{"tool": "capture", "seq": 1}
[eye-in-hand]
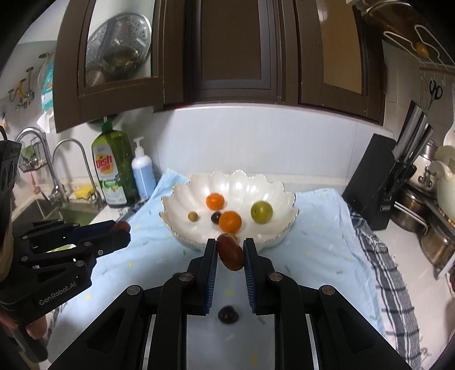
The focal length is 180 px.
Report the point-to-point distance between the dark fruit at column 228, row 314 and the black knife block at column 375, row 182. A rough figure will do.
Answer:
about 410mm
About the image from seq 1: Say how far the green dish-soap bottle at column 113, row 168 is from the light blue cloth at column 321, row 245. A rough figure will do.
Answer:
about 530mm
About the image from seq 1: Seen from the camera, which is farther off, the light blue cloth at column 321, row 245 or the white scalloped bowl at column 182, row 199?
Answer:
the white scalloped bowl
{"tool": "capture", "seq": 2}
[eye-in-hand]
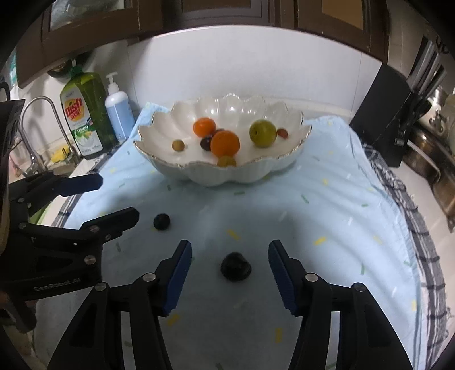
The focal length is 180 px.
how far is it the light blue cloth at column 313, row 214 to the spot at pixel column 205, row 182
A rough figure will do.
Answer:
about 140mm
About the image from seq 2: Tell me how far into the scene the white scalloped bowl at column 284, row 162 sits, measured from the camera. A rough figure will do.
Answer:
about 208mm
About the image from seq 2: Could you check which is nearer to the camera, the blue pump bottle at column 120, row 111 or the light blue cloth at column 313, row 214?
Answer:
the light blue cloth
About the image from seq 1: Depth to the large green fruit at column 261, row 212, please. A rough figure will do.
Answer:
about 359mm
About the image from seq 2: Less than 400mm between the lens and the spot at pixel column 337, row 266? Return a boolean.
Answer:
true
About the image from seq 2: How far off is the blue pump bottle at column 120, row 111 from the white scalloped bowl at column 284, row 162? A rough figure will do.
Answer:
about 370mm
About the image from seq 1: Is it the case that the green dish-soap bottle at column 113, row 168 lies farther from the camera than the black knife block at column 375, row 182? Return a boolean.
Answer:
true
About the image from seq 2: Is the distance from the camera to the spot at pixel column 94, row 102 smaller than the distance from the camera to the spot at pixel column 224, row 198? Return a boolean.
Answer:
false
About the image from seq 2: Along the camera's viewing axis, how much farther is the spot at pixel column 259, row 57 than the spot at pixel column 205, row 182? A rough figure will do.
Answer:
about 89mm
